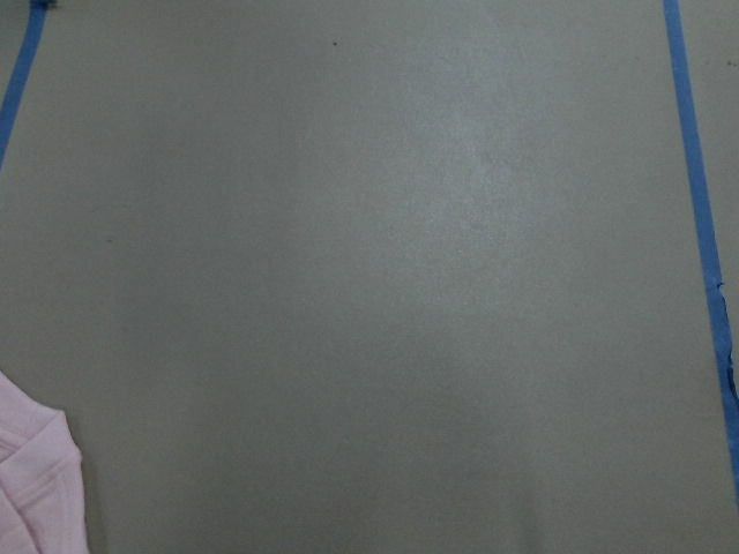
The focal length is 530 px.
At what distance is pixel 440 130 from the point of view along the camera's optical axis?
0.315 m

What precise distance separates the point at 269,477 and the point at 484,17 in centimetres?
30.1

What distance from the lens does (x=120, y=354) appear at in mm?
271

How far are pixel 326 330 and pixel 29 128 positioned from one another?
212 mm

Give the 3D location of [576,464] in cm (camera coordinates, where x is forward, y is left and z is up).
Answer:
(25.9, -10.0, -9.2)

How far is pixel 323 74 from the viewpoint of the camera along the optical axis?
32.6 cm

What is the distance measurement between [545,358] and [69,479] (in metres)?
0.239

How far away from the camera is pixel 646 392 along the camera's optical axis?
0.271 metres

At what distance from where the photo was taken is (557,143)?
0.315m

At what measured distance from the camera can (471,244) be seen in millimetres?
294

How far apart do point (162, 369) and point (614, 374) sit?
0.755ft

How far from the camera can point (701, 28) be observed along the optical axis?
13.52 inches

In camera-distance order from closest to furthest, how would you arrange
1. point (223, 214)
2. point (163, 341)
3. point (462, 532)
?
point (462, 532) < point (163, 341) < point (223, 214)

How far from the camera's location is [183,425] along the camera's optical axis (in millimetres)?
261

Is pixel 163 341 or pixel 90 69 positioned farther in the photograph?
pixel 90 69

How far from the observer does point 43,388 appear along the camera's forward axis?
10.41 inches

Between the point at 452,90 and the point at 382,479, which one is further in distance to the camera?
the point at 452,90

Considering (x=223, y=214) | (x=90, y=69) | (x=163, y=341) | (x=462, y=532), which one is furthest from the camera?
(x=90, y=69)

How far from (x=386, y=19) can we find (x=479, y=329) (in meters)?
0.207

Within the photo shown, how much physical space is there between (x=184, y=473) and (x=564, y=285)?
21.5 centimetres

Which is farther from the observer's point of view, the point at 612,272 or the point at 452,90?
the point at 452,90

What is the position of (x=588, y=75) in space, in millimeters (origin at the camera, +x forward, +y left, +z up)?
(330, -134, 124)

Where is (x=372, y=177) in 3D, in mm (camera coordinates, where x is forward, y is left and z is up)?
(305, -1, 56)
